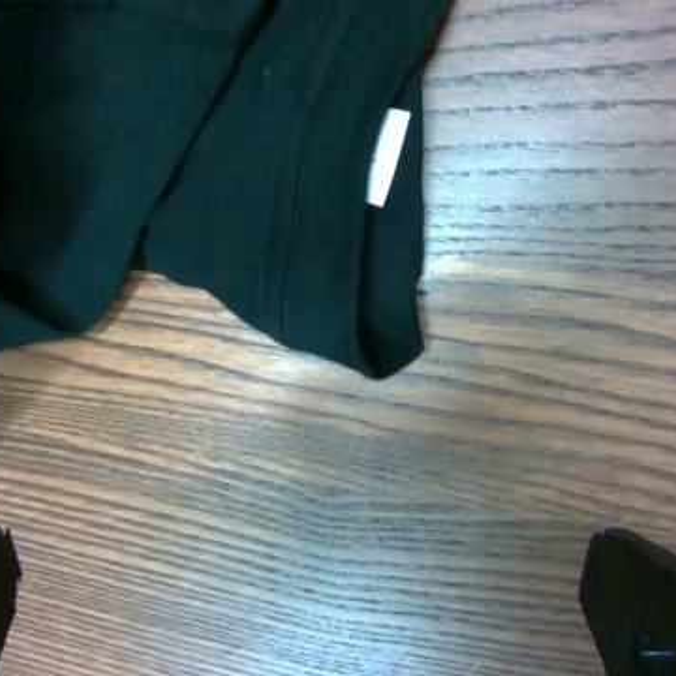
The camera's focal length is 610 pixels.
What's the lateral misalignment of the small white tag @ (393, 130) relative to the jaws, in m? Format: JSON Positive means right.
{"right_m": 0.027}
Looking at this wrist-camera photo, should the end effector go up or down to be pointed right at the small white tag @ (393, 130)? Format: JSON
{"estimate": "up"}
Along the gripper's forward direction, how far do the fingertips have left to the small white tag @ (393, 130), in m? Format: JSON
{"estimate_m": 0.114}
